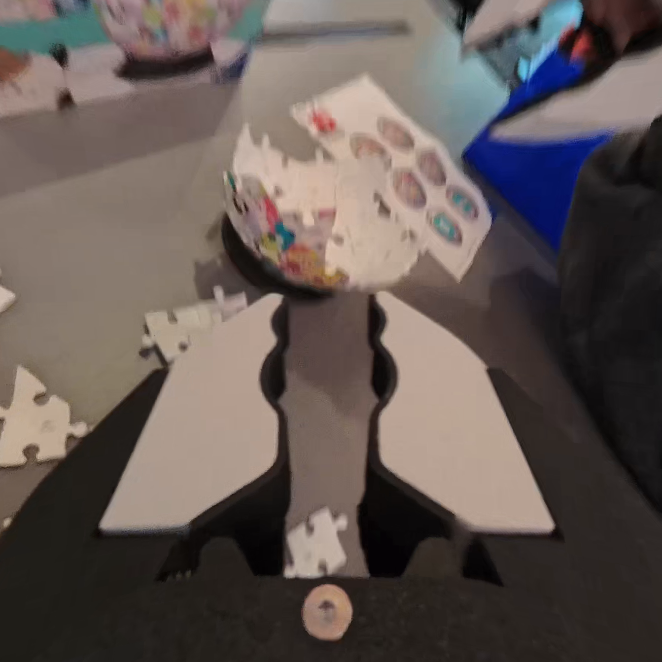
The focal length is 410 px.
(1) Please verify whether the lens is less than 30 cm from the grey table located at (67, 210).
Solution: yes
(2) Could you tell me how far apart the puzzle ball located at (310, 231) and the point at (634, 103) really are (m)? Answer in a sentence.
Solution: Taking depth into account, the puzzle ball located at (310, 231) and the point at (634, 103) are 0.129 m apart.
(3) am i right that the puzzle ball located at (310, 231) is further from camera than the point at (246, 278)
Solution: no
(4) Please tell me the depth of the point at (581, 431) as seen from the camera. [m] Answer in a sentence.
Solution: The distance between the lens and the point at (581, 431) is 0.362 m.
